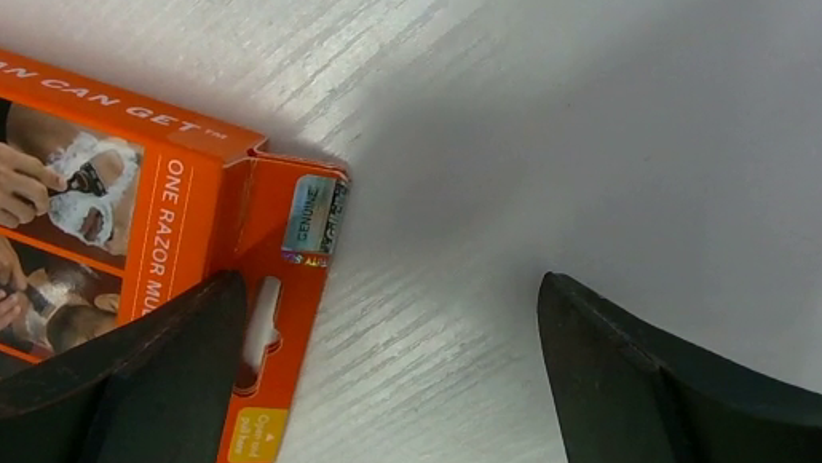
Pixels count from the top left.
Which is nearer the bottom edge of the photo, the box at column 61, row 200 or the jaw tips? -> the jaw tips
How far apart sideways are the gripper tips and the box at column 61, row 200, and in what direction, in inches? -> 2.8 in left
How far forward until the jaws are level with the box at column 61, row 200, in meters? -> roughly 0.007 m
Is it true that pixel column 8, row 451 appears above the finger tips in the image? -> no
